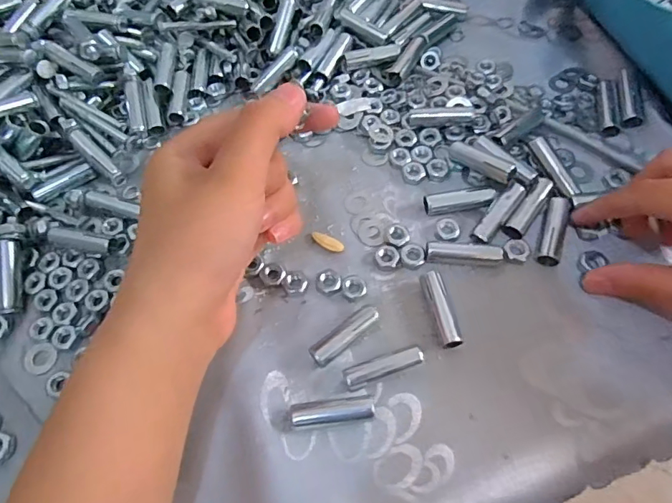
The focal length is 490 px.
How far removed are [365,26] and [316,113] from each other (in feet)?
0.504

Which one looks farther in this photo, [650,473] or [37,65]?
[650,473]

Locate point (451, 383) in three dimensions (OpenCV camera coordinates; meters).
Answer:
(0.056, 0.063, 0.247)

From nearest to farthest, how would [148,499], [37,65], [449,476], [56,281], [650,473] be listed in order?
[148,499], [449,476], [56,281], [37,65], [650,473]

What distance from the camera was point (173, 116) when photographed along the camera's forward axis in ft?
1.041

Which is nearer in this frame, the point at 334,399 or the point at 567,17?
the point at 334,399

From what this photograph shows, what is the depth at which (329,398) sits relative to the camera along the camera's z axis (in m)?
0.243

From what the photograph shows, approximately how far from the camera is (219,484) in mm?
227

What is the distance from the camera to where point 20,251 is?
277 millimetres

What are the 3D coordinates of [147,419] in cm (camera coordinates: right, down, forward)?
(-7.2, 6.3, 18.8)

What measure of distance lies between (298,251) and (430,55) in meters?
0.172

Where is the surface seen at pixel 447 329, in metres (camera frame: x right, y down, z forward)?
(0.055, 0.038, 0.252)

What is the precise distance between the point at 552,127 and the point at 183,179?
230mm

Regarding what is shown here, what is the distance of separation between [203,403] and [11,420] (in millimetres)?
99

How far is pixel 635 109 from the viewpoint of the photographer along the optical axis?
304 mm

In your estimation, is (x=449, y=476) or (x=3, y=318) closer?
(x=449, y=476)

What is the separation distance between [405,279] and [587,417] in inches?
4.11

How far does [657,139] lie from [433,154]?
131 mm

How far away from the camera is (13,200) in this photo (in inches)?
11.44

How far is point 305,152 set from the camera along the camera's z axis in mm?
316

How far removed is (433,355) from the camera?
0.253 metres

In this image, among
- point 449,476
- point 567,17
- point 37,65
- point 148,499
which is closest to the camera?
point 148,499

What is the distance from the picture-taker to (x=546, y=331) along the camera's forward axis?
25.7 centimetres
